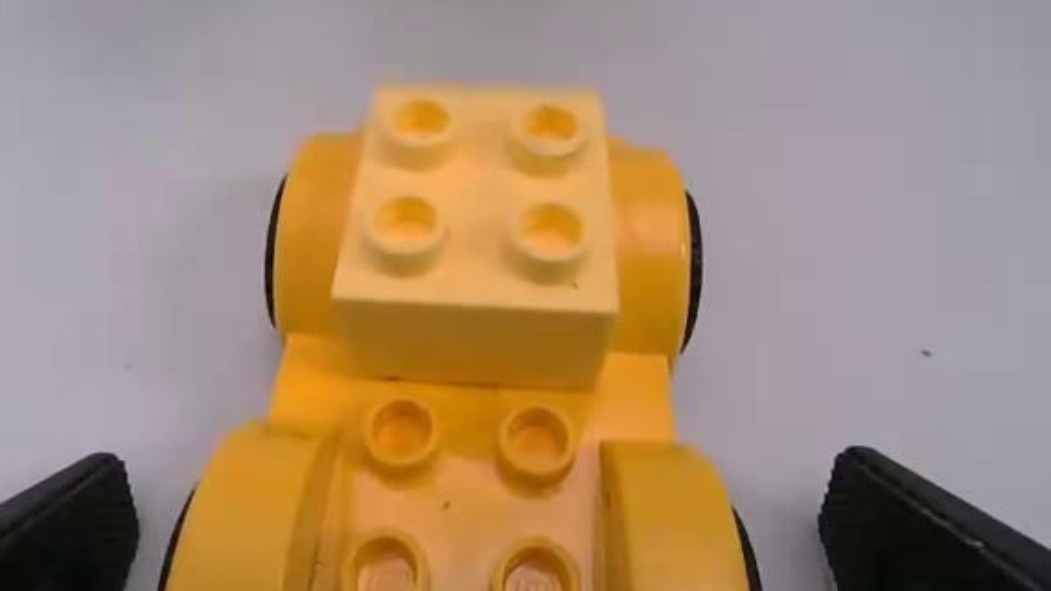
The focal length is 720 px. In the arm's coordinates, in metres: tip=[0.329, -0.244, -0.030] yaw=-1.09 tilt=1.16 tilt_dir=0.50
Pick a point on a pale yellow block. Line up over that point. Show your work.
Pale yellow block: at (473, 337)
Going straight down, the gripper lands at: (481, 492)
Gap right in the image ~ 0.000 m
Gap up in the image ~ 0.010 m
Image right, in the arm's axes = (cos(yaw), sin(yaw)) = (cos(-1.09), sin(-1.09)) = (0.462, -0.887)
Image up, in the arm's axes = (-sin(yaw), cos(yaw)) = (0.887, 0.462)
Move = gap right * image right + gap up * image up = 0.000 * (0.462, -0.887) + 0.010 * (0.887, 0.462) = (0.009, 0.005) m
Goal = tip + move = (0.329, -0.244) + (0.009, 0.005) = (0.338, -0.239) m
Length of the move = sqrt(0.009**2 + 0.005**2) = 0.010 m
Already lined up (within 0.02 m)? 0.010 < 0.02, so yes
